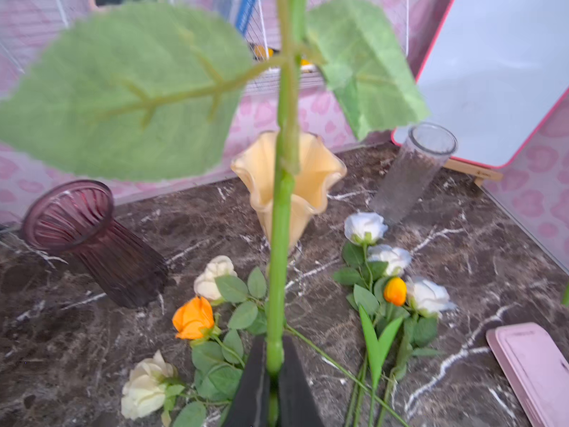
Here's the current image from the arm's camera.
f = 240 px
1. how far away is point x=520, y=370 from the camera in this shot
38.4 cm
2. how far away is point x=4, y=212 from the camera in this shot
49.8 cm
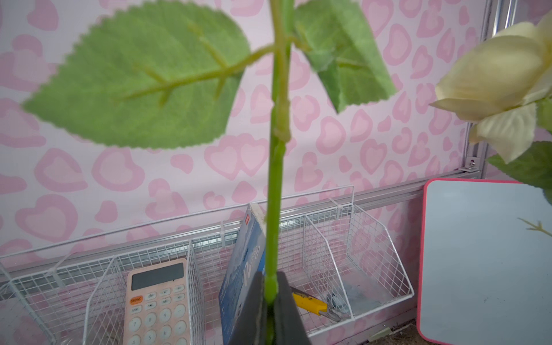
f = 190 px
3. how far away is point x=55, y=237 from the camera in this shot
30.3 cm
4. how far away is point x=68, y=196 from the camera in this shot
29.8 cm
